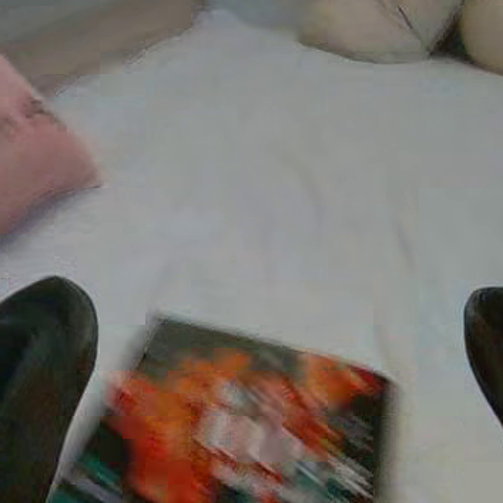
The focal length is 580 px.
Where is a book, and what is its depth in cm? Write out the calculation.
Position in the image: (223, 480)
Endpoints: (80, 455), (378, 495)
Size in pixels = √((378 − 80)² + (495 − 455)²) = 301 px
True size ≈ 13.7 cm
Distance = focal length × true size ÷ size in pixels = 580 × 13.7 ÷ 301 = 26.4 cm
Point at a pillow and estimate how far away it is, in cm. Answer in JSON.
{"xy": [393, 14], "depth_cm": 94.4}
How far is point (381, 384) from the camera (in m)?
0.316
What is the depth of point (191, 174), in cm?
53.5
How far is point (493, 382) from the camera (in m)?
0.095
